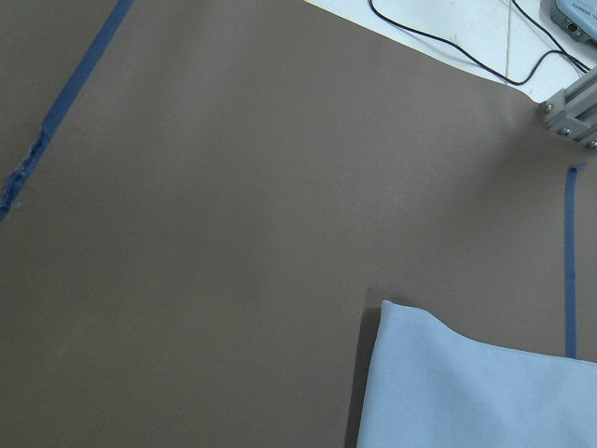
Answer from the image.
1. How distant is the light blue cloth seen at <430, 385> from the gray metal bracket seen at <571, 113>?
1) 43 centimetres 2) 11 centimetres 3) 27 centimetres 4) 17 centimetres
3
